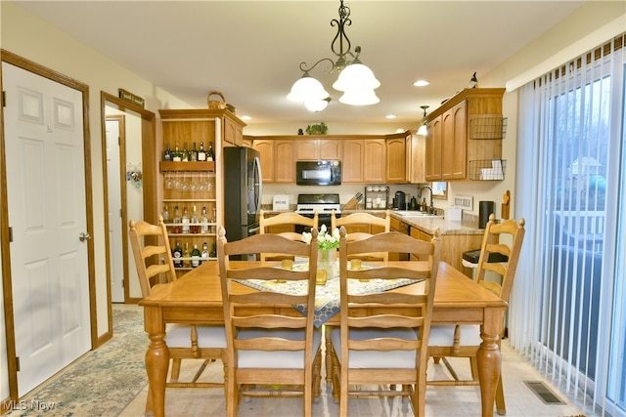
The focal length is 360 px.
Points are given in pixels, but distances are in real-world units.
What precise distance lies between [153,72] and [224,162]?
3.74ft

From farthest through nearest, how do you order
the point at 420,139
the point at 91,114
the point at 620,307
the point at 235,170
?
the point at 420,139 → the point at 235,170 → the point at 91,114 → the point at 620,307

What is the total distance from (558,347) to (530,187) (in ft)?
3.69

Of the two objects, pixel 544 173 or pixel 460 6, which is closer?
pixel 460 6

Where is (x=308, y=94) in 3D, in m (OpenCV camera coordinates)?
(-0.02, -0.63, 2.00)

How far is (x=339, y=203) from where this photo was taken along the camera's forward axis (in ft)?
20.1

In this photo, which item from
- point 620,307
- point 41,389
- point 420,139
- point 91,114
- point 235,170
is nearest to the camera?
point 620,307

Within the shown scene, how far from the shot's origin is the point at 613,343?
1.93m

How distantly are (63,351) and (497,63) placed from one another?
13.5ft

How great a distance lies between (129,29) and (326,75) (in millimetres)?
1675

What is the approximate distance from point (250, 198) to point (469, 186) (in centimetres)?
245

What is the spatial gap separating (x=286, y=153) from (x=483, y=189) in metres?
3.23

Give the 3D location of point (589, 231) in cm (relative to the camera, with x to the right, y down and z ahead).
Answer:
(158, 13, 209)

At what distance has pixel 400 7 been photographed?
7.09 feet

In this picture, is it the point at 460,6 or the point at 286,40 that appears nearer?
the point at 460,6

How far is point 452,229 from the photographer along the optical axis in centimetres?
336

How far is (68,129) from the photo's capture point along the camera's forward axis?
8.51 feet

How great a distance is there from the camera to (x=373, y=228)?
5434 millimetres

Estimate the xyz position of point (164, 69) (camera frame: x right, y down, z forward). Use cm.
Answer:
(-136, -127, 334)

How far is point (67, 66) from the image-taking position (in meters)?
2.60

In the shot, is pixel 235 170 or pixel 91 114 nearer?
pixel 91 114

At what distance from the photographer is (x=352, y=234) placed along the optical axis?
2.61 metres

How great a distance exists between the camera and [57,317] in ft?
8.21
